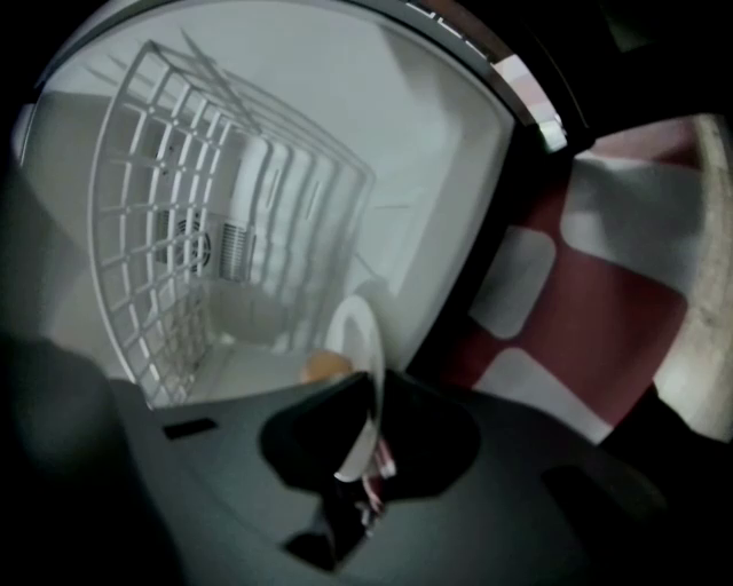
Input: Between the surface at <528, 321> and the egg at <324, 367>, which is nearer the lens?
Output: the surface at <528, 321>
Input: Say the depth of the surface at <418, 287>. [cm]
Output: around 9.7 centimeters
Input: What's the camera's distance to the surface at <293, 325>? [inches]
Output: around 11.5 inches
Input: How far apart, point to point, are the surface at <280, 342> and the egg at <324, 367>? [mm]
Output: around 208 millimeters
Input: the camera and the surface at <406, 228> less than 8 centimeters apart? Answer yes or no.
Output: no
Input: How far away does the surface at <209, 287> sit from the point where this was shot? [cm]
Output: around 22.2 centimeters
